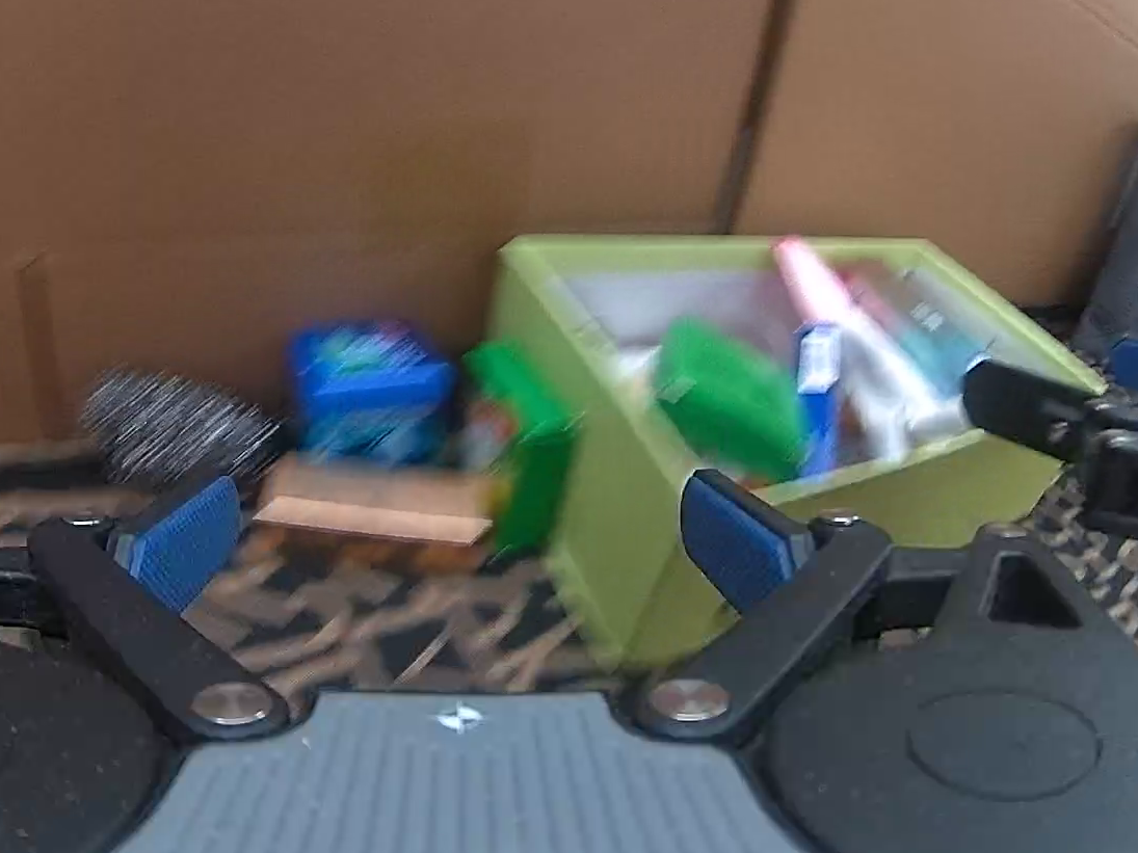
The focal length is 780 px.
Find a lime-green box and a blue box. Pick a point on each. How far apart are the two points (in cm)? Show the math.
Lime-green box: at (563, 334), depth ≈ 27.9 cm
Blue box: at (373, 391), depth ≈ 28.6 cm
Gap in the image plane ≈ 7.3 cm
Depth gap = 28.6 − 27.9 = 0.7 cm
Distance = √(gap in the image plane² + depth gap²) = √(7.3² + 0.7²) = 7.3 cm
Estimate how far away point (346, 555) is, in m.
0.266
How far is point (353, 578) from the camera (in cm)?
26.0
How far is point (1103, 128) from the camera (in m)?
0.515
